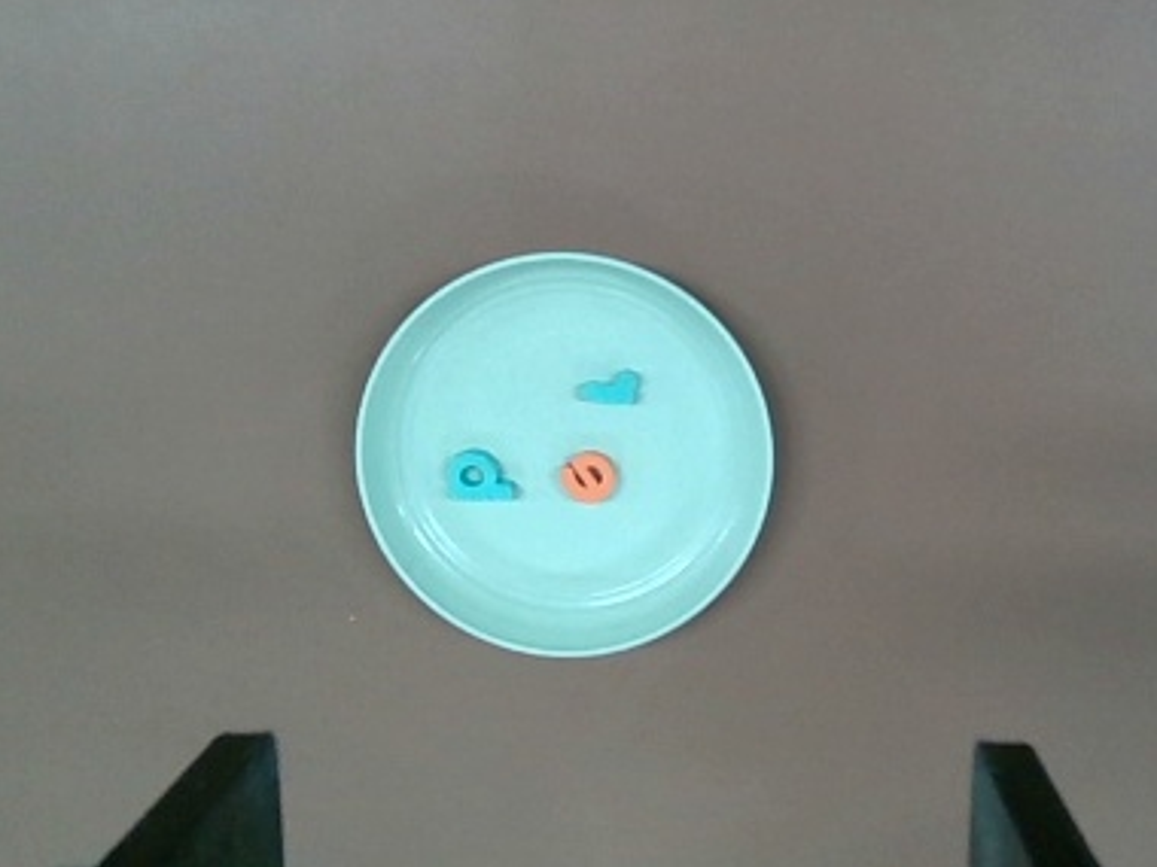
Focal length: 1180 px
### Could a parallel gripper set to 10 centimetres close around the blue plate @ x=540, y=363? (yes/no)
no

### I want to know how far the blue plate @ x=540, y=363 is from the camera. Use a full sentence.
The range from the camera to the blue plate @ x=540, y=363 is 57.0 centimetres.

